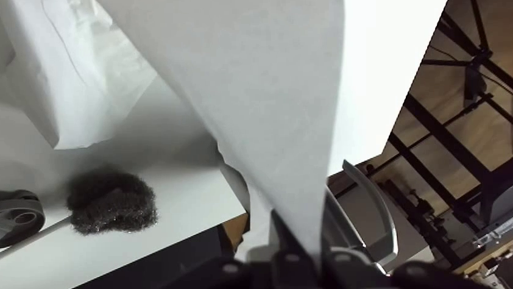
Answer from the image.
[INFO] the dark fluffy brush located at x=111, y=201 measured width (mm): 94
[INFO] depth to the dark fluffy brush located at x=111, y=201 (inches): 19
